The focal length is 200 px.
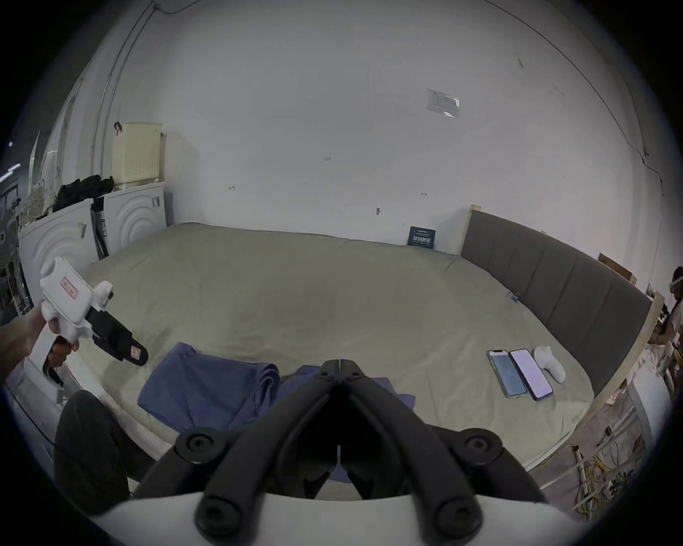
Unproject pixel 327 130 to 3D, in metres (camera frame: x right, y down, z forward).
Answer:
(-0.083, -0.835, 0.995)

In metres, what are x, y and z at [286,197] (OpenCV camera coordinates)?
(-0.341, -0.473, 1.174)

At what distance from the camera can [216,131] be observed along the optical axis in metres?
0.980

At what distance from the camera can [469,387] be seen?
1.028 ft

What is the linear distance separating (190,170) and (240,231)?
0.710 metres

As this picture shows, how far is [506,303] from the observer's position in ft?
1.884

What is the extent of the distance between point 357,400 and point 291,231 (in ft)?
4.199

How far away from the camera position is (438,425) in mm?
248

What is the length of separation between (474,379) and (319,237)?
0.991 metres

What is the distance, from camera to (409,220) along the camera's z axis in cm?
119.5

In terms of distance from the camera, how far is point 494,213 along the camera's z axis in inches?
43.96

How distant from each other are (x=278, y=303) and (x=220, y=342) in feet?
0.629

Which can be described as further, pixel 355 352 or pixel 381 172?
pixel 381 172

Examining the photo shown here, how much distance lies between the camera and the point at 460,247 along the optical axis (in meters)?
1.231

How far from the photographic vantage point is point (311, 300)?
1.786ft

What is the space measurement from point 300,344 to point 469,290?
0.640m

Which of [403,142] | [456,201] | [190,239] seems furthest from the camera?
[456,201]

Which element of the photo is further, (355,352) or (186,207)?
(186,207)

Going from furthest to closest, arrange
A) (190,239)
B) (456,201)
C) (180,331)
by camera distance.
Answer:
(456,201) > (190,239) > (180,331)

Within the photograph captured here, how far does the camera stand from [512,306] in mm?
551

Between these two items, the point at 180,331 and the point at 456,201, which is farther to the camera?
the point at 456,201

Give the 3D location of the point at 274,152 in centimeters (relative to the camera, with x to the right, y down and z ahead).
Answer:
(-41.2, -74.4, 105.6)

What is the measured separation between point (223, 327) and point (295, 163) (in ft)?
3.423
